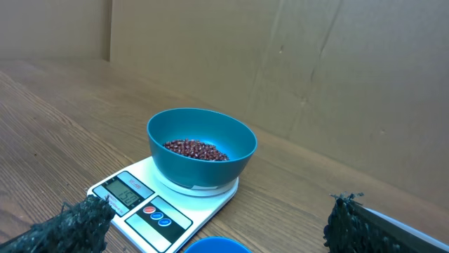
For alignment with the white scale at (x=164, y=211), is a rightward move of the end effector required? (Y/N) N
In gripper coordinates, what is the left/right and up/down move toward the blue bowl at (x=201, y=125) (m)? left: 0.041 meters, down: 0.106 meters
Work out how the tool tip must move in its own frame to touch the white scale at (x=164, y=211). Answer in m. left: 0.078 meters, down: 0.157 meters, forward: 0.154 meters
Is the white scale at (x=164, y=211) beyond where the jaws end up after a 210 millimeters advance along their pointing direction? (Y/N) N
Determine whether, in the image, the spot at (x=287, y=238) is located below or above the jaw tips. below
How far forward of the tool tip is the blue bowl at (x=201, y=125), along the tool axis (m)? 0.317 meters
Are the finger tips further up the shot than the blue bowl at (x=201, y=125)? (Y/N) N
